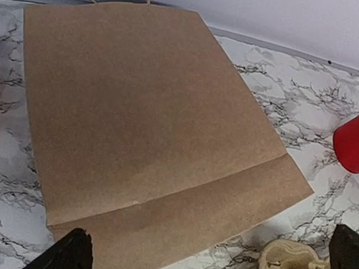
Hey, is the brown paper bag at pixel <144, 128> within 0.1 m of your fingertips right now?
no
